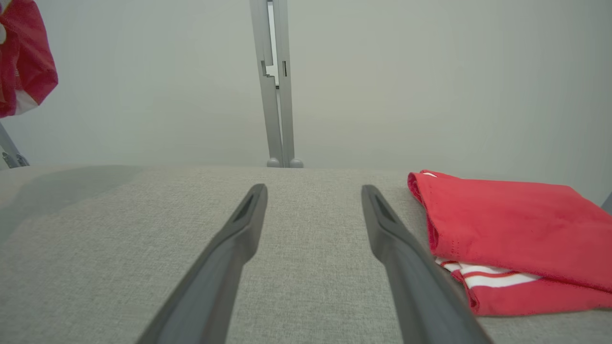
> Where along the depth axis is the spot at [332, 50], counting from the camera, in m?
0.541
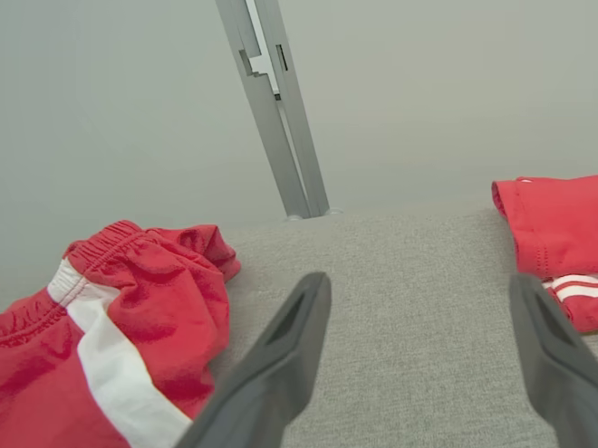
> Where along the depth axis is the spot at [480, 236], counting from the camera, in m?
0.338
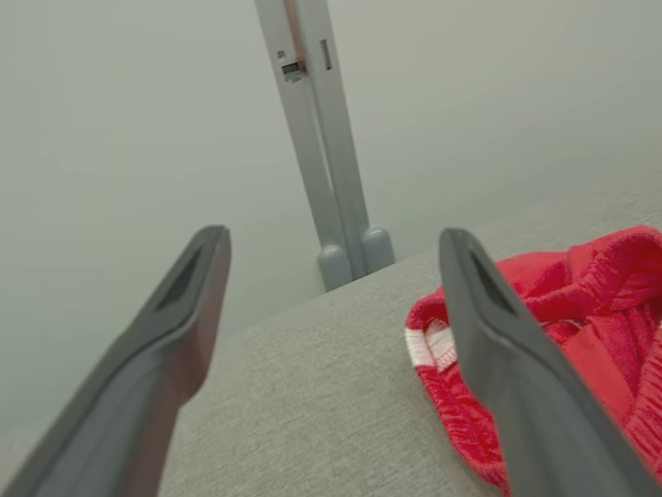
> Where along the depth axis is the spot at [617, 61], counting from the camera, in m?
0.755
